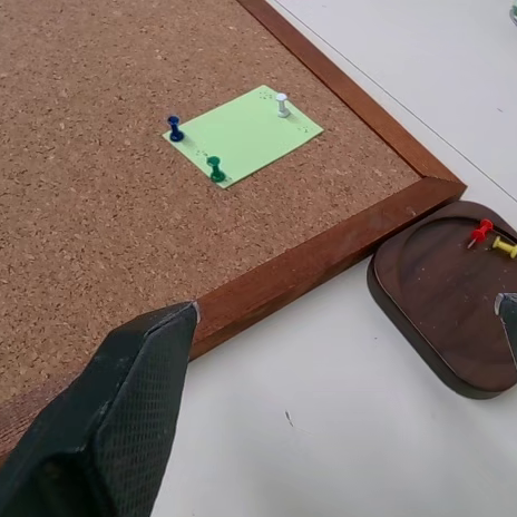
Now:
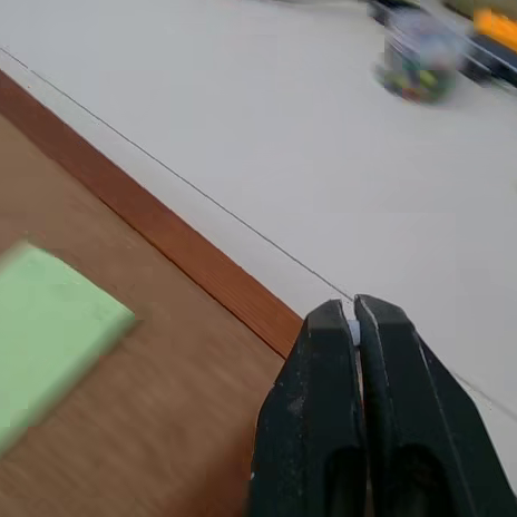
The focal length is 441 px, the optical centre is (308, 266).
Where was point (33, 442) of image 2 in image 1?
[268, 177]
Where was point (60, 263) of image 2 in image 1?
[280, 95]
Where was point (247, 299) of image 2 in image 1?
[395, 134]
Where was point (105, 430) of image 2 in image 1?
[306, 181]
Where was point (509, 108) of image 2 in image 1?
out of view
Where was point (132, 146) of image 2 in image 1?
[318, 40]
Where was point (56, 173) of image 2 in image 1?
[275, 45]
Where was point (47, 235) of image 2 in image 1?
[272, 79]
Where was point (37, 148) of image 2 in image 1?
[263, 29]
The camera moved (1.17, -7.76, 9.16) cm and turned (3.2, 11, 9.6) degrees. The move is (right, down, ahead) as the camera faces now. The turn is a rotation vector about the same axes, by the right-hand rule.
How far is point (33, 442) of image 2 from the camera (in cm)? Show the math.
Same point in image 1: (268, 177)
Lens distortion: small
Corrected for the turn = (268, 177) rotated by (-3.2, -11, -9.6) degrees = (168, 215)
Shift in y = 215 − 442 = -227 px
Pixels from centre = 215 − 266 = -51 px
Depth = (focal length × move down − pixels from centre × move ahead) / shift = (441 × (-7.76) − (-51) × 9.16) / (-227) = (-3422.16 − (-467.16)) / (-227) = -2955 / (-227) = 13.0 cm
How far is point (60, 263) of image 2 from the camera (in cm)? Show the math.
Same point in image 1: (280, 95)
Lens distortion: small
Corrected for the turn = (280, 95) rotated by (-3.2, -11, -9.6) degrees = (168, 131)
Shift in y = 131 − 263 = -132 px
Pixels from centre = 131 − 266 = -135 px
Depth = (focal length × move down − pixels from centre × move ahead) / shift = (441 × (-7.76) − (-135) × 9.16) / (-132) = (-3422.16 − (-1236.6)) / (-132) = -2185.56 / (-132) = 16.6 cm
